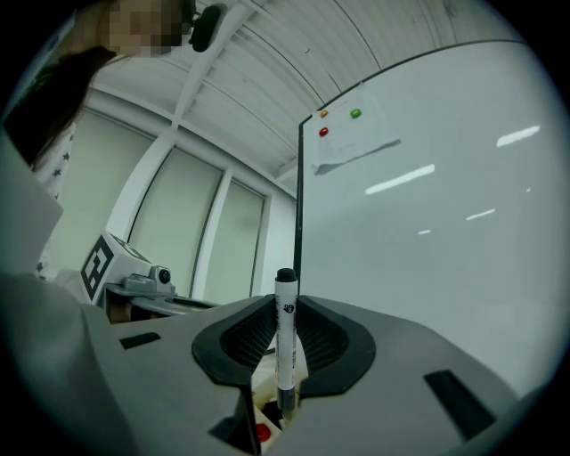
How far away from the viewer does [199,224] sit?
1642mm

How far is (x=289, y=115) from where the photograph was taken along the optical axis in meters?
1.29

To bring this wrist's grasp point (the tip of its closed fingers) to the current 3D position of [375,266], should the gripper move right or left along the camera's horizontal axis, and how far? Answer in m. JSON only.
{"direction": "right", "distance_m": 0.134}

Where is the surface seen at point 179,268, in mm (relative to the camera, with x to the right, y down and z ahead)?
(-1333, 539, 1395)

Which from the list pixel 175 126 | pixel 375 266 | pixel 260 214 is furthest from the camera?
pixel 260 214

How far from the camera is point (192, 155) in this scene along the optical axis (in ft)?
5.40

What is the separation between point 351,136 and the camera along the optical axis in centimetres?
25.7

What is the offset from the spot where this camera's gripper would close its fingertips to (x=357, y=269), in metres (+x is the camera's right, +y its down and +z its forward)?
(0.115, 0.013, 0.076)

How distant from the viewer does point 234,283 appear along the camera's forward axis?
186.7 cm

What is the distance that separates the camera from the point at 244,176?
6.636 feet

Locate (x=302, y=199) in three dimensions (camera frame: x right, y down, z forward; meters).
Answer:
(0.040, -0.061, 0.312)

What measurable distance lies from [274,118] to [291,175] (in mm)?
814

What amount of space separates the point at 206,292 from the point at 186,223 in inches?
38.12

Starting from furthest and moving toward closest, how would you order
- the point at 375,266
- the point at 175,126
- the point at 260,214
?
the point at 260,214 → the point at 175,126 → the point at 375,266

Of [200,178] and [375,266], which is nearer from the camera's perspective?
[375,266]

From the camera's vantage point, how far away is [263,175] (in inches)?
86.64

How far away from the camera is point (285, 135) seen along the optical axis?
1544 mm

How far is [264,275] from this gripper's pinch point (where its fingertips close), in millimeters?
2123

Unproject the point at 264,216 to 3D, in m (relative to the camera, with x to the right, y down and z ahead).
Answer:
(-0.382, -0.158, 2.368)

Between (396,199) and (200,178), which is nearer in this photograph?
(396,199)

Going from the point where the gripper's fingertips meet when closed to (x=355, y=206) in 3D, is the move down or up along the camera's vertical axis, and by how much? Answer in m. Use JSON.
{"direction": "up", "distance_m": 0.086}

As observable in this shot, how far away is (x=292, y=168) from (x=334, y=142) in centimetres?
168.5

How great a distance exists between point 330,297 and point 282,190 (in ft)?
7.95

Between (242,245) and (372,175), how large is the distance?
2.07 meters

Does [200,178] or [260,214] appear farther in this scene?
[260,214]

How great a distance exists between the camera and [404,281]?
0.13m

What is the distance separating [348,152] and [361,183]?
87 millimetres
